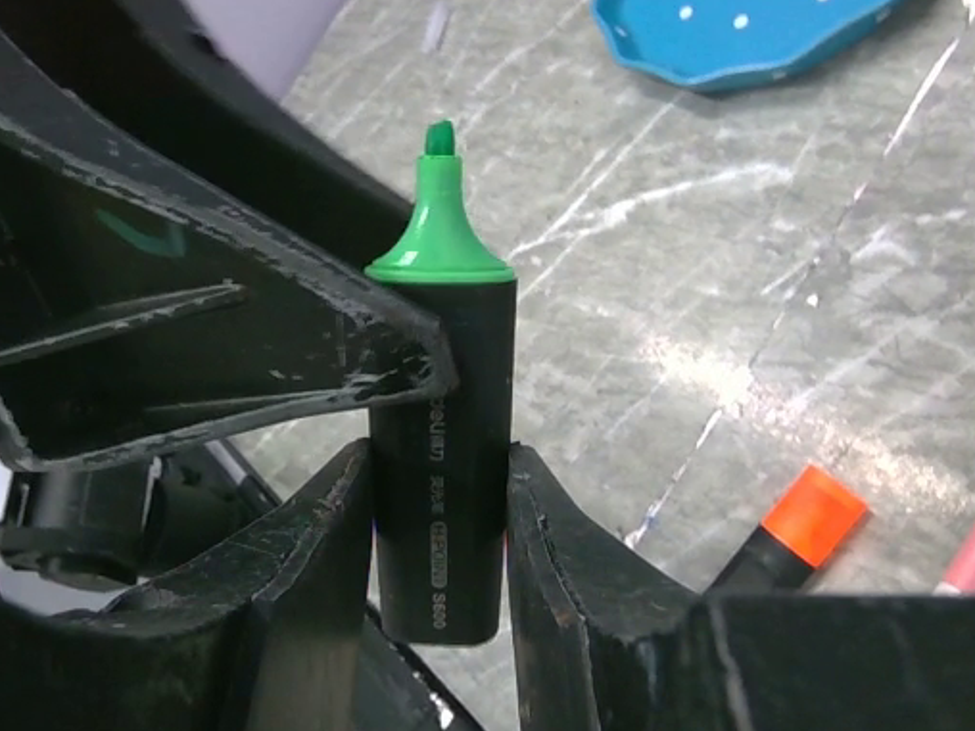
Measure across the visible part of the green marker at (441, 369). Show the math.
True size ≈ 9.6 cm
Edges: (441, 123), (441, 643)
Size in the image = 643 - 123 = 520 px
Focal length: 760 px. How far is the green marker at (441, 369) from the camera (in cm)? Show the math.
Depth = focal length × true size / size in the image = 760 × 9.6 / 520 = 14.0 cm
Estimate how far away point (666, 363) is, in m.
0.374
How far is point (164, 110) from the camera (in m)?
0.146
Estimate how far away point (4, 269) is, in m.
0.130
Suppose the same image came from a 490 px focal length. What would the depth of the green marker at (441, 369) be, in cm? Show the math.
Depth = focal length × true size / size in the image = 490 × 9.6 / 520 = 9.0 cm
